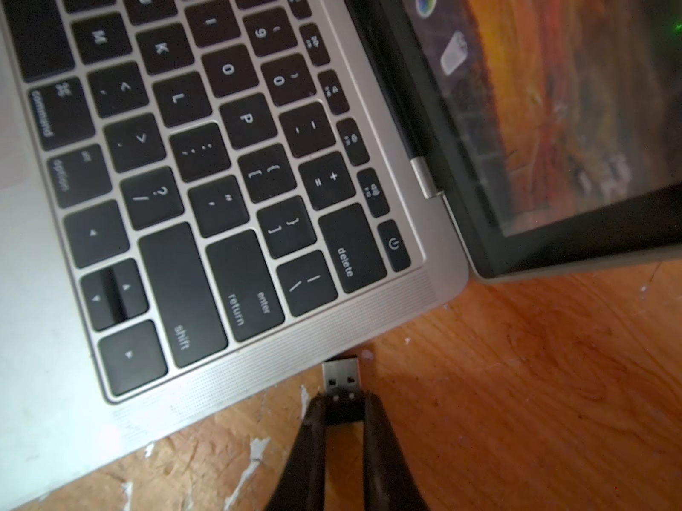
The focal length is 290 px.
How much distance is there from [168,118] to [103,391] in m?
0.083

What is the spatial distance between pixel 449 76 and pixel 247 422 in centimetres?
12.2

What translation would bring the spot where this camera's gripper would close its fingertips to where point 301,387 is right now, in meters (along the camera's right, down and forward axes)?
(-0.016, -0.006, 0.005)

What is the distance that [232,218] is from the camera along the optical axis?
9.6cm

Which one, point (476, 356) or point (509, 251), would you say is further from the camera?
point (476, 356)

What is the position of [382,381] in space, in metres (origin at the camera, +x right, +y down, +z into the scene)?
(0.015, 0.042, 0.104)

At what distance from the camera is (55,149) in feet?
0.304

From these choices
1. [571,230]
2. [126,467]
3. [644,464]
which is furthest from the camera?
[644,464]

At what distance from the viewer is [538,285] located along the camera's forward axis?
11.6 cm

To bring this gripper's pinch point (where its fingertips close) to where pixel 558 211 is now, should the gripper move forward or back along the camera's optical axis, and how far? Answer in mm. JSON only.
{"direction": "back", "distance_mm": 26}

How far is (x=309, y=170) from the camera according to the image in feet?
0.331

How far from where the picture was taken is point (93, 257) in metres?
0.090

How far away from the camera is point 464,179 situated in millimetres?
90

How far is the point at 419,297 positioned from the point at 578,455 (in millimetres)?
87

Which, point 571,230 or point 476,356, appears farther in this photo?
point 476,356

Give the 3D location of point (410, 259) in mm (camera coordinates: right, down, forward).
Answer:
(25, 1, 102)

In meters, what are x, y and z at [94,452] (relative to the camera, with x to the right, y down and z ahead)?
(-0.071, 0.053, 0.085)

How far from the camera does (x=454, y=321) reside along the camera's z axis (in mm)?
110

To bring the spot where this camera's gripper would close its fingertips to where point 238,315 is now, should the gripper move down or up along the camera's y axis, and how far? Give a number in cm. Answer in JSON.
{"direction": "up", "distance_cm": 3.1}

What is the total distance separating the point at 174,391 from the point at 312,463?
0.165ft

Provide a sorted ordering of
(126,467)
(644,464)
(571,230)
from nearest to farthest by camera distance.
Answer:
(571,230), (126,467), (644,464)

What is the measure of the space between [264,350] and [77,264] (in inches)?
2.45

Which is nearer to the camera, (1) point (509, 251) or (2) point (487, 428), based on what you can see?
(1) point (509, 251)

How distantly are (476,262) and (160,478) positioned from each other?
12.2cm

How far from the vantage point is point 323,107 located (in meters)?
0.104

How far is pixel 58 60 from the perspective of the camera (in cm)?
9.6

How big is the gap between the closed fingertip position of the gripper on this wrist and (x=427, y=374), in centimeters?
3.2
